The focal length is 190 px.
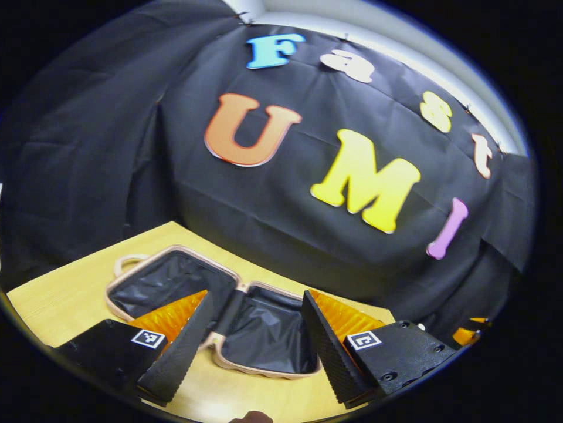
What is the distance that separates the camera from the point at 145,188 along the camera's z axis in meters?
0.555

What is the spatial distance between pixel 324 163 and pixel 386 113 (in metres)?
0.345

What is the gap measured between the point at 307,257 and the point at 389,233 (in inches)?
11.35

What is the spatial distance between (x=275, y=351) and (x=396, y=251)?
512 millimetres

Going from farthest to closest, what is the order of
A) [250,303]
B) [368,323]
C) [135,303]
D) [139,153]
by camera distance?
[139,153] > [250,303] > [135,303] > [368,323]

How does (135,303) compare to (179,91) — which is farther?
(179,91)

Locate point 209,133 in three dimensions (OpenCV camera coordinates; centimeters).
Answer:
(-23.5, -29.9, 53.6)

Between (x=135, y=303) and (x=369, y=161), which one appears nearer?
(x=135, y=303)

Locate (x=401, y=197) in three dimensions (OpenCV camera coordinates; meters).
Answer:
(0.399, -0.052, 0.523)

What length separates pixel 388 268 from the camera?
0.557 meters

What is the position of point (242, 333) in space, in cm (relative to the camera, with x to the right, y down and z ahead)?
(-7.3, 28.4, 29.7)

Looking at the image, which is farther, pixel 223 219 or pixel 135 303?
pixel 223 219

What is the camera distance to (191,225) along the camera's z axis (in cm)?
58.8

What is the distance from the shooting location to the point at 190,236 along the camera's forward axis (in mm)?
569

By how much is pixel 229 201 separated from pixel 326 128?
0.405m

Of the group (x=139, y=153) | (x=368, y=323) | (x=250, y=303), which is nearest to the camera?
(x=368, y=323)

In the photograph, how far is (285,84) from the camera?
508mm

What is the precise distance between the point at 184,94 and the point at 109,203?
0.529 metres

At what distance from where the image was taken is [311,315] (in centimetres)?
10.7

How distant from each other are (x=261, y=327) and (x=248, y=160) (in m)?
0.519

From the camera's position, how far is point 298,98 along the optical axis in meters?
0.513

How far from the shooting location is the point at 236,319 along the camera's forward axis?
0.326m

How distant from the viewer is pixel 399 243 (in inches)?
21.29
